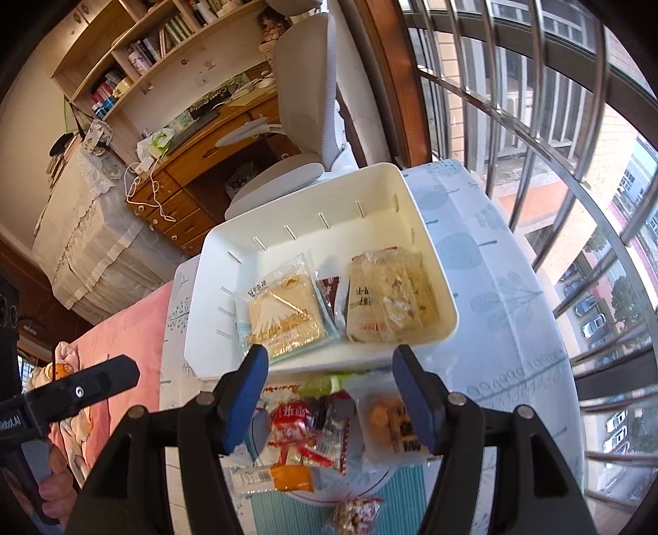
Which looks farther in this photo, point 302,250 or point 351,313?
point 302,250

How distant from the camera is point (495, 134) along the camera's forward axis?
394mm

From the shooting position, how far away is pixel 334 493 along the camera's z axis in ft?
0.694

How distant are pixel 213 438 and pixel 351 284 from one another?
251 millimetres

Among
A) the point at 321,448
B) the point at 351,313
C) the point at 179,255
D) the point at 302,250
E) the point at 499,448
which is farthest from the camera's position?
the point at 179,255

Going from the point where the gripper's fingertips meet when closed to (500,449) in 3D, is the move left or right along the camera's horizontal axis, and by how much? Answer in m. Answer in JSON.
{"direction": "right", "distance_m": 0.058}

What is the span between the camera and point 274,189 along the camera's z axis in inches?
19.93

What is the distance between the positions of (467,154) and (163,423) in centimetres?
77.5

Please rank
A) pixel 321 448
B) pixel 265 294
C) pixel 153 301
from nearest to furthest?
pixel 321 448 → pixel 265 294 → pixel 153 301

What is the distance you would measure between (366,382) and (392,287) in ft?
0.337

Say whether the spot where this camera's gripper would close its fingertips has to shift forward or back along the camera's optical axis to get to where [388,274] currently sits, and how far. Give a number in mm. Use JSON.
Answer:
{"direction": "forward", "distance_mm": 139}

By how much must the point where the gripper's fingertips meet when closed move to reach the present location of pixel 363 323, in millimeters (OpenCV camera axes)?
(35, 8, 141)

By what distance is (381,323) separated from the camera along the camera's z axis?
0.255 metres

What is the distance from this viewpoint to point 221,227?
0.386 m

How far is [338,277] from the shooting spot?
0.328 metres

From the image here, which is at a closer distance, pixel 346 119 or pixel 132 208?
pixel 346 119

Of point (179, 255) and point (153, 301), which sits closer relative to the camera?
point (153, 301)

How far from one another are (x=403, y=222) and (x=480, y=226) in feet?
0.375

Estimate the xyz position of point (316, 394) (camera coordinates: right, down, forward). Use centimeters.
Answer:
(-1.3, 10.5, 22.2)

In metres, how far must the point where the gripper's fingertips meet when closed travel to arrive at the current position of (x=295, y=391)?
0.157

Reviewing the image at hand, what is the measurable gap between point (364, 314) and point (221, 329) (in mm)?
219

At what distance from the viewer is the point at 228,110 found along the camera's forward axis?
2.877 feet

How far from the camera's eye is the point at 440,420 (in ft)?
0.222

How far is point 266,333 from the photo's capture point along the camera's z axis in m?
0.310

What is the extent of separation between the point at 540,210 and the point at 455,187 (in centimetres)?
130.3

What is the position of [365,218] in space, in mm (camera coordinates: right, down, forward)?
(57, -103, 397)

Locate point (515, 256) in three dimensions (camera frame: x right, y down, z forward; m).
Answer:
(0.239, -0.034, 0.261)
